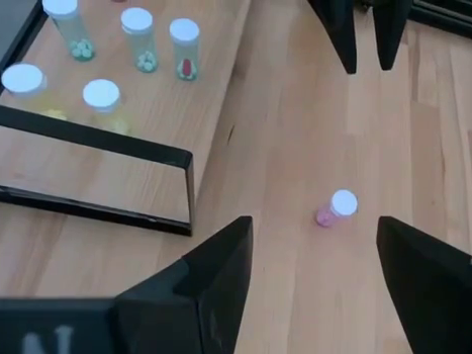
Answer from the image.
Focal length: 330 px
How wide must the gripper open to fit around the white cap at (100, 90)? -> About 27mm.
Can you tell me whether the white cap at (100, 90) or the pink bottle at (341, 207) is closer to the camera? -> The white cap.
